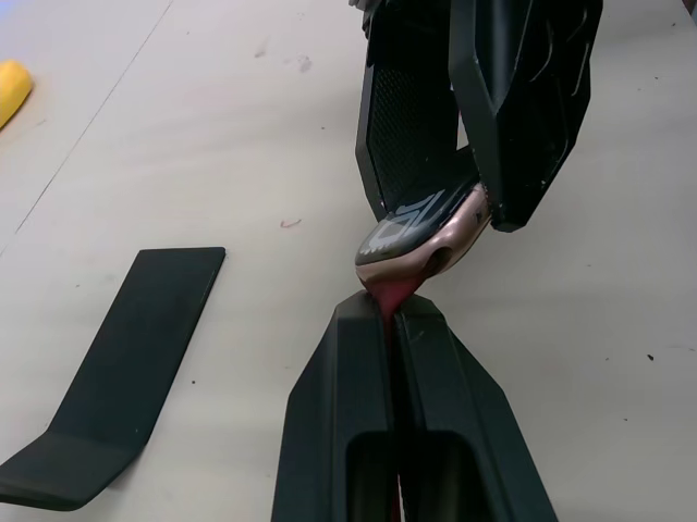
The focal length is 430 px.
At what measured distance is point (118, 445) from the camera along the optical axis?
188mm

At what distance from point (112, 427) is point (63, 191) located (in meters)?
0.21

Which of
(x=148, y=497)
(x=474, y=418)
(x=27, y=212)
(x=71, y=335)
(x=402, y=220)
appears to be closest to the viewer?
(x=474, y=418)

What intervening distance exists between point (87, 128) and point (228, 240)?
0.702 feet

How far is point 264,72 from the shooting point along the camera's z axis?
0.31m

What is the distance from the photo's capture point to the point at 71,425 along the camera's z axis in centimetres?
20.2

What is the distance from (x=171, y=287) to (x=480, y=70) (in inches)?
7.94

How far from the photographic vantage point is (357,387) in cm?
6.3

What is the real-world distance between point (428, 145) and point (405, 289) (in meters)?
0.06

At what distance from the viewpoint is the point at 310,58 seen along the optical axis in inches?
11.74

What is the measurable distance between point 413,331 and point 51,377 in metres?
0.23

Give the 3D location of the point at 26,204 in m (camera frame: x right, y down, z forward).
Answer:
(-0.243, -0.043, 0.327)

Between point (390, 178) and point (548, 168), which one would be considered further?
point (390, 178)

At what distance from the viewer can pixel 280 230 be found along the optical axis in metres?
0.23

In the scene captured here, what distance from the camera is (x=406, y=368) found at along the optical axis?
6.7 centimetres

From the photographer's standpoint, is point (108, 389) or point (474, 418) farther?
point (108, 389)

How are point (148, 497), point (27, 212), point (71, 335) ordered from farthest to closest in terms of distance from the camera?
point (27, 212), point (71, 335), point (148, 497)

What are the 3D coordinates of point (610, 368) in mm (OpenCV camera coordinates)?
(90, 36, 143)

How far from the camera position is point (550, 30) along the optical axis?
7.7 centimetres

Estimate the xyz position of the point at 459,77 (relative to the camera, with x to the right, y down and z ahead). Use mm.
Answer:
(21, -34, 79)

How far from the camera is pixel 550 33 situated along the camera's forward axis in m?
0.08

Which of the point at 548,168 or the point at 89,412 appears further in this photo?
the point at 89,412

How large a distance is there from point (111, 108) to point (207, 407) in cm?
29.4
